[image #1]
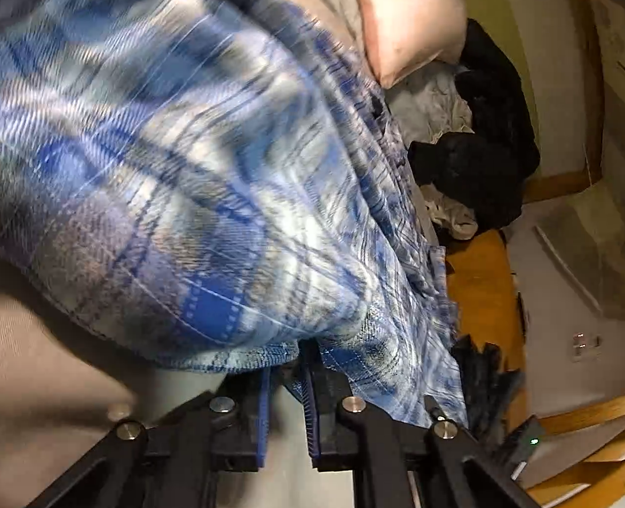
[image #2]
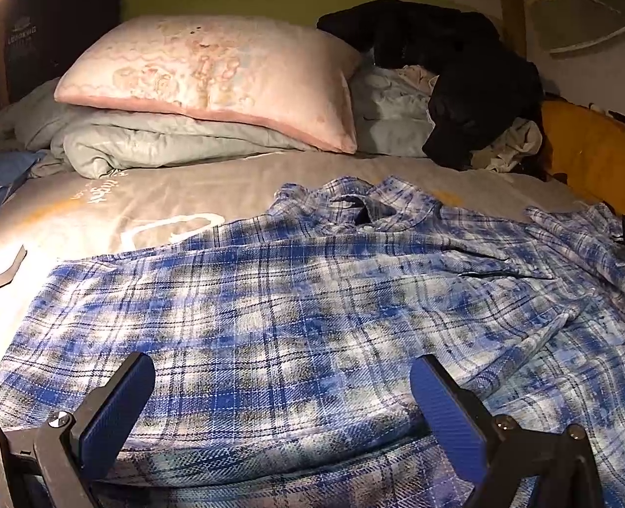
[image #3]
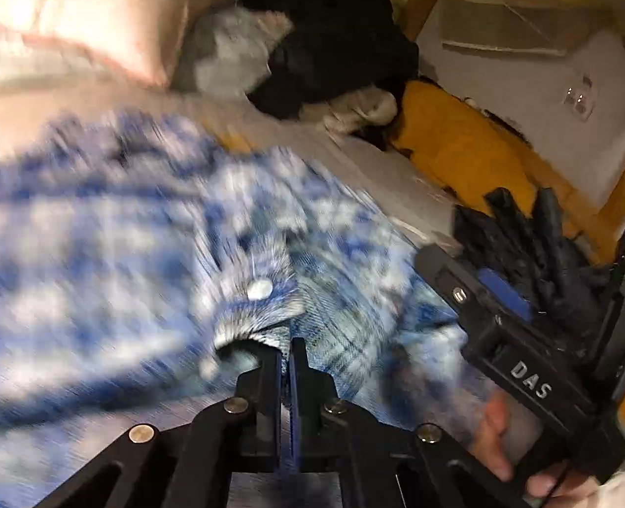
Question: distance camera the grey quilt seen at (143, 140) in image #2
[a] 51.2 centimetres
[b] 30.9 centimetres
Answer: [a]

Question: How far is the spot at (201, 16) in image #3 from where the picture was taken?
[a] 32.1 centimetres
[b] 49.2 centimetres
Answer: [b]

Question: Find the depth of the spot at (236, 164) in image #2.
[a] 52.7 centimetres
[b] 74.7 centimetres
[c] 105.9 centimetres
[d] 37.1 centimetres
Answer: [a]

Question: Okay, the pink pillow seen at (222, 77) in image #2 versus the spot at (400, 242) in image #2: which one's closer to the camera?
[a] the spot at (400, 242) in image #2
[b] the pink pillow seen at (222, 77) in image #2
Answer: [a]

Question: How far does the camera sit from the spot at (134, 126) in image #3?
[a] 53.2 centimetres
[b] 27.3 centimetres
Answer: [b]

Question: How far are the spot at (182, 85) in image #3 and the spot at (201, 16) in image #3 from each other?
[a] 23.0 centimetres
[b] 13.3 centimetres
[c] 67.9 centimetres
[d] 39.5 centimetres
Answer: [a]

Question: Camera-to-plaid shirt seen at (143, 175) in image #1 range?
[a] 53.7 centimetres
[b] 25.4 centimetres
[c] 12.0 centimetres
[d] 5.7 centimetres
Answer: [d]

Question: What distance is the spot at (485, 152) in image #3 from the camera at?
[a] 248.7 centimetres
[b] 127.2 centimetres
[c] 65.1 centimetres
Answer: [c]

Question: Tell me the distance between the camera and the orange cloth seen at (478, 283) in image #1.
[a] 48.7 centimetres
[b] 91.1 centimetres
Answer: [b]

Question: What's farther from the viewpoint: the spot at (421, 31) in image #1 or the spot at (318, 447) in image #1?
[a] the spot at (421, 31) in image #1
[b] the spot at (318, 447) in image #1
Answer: [a]

